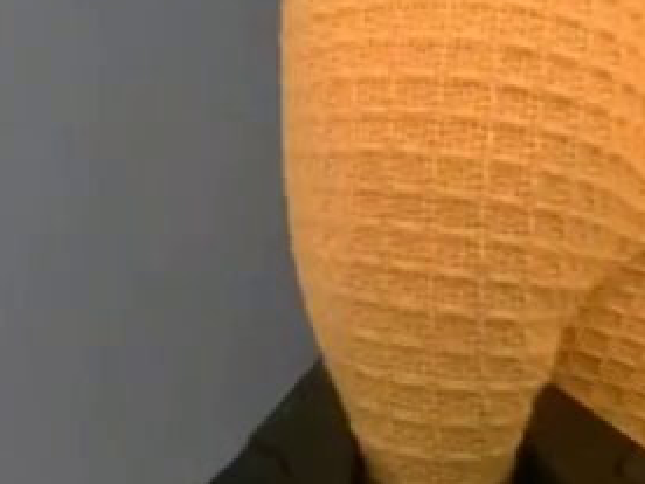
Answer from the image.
Which one's nearer, the towel at (449, 436) or point (197, 143)?
=> The towel at (449, 436) is closer.
What's the as-the-crow-flies distance from the towel at (449, 436) to point (3, 237) in inches?
=> Roughly 3.3 inches.
Which is the more faraway one, point (571, 436) or point (106, 277)?
=> Looks like point (106, 277).
